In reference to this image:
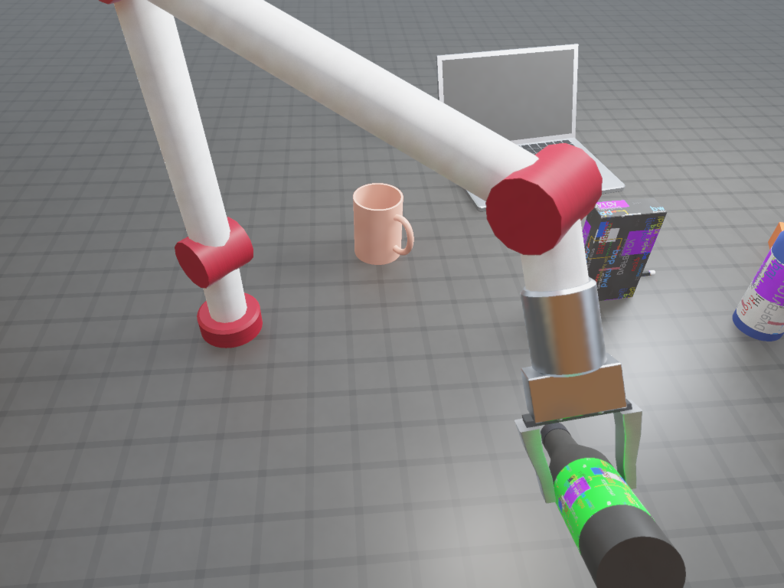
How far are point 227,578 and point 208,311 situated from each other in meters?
0.355

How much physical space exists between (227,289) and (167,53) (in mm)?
293

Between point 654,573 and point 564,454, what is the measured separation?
0.137 meters

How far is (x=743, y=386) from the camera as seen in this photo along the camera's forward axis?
0.771 m

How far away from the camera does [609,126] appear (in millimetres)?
1325

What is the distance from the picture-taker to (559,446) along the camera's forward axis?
0.558 m

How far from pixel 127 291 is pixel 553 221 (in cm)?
69.3

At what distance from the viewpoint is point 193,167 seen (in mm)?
640

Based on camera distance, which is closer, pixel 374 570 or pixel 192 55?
pixel 374 570

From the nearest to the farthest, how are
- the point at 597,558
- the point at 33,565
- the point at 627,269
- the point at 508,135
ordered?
1. the point at 597,558
2. the point at 33,565
3. the point at 627,269
4. the point at 508,135

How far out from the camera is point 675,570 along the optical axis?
0.391 m

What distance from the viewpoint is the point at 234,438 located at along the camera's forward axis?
0.695 metres

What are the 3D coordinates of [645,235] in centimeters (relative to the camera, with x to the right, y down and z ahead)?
(35.4, -8.2, 81.2)

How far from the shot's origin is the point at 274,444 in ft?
2.263

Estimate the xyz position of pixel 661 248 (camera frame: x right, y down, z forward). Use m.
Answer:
(0.459, -0.078, 0.991)

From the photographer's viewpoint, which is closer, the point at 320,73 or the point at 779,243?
the point at 320,73

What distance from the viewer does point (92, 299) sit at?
866mm
